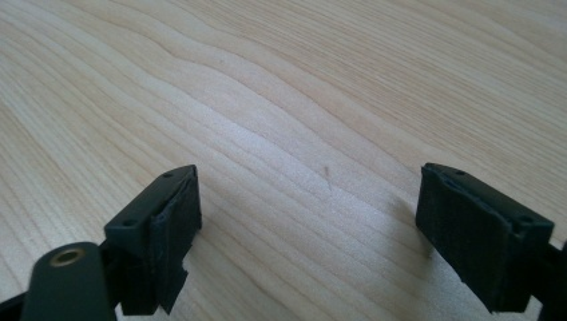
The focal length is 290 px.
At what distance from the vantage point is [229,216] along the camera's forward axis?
0.104 meters

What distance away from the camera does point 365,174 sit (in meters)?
0.111

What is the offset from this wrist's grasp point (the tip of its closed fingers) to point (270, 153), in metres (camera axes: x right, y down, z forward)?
(-0.014, -0.009, 0.004)

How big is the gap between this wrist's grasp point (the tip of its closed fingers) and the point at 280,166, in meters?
0.011

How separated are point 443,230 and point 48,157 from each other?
0.143 metres

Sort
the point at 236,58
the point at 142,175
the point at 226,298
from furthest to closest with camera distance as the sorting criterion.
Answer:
the point at 236,58, the point at 142,175, the point at 226,298

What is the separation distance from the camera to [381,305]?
90 millimetres

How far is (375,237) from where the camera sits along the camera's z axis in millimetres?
100

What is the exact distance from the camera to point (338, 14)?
0.160 m

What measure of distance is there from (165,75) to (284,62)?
0.186 ft

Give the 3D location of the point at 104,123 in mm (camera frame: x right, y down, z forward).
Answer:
(-76, -16, 123)

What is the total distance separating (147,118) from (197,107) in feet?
0.070

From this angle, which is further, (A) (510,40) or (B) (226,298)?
(A) (510,40)

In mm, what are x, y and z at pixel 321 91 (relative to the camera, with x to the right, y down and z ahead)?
(17, -31, 132)

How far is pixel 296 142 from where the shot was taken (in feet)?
0.389

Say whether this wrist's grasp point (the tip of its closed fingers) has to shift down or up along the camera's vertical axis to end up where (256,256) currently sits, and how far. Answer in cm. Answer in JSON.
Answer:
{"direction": "down", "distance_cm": 2.5}

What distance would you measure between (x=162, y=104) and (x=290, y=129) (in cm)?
5.8

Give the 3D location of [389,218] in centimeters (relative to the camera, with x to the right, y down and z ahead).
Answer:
(3.8, 2.1, 10.3)

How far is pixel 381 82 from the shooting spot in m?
0.135

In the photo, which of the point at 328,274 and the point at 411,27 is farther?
the point at 411,27

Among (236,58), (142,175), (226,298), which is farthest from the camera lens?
(236,58)

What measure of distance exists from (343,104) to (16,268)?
0.435 ft

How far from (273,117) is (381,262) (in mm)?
70

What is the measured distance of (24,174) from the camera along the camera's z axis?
4.37 inches

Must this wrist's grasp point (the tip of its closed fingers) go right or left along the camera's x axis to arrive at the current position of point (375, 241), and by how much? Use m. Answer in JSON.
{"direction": "right", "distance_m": 0.023}

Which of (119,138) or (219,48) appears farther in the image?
(219,48)

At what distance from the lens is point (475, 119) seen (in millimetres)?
124
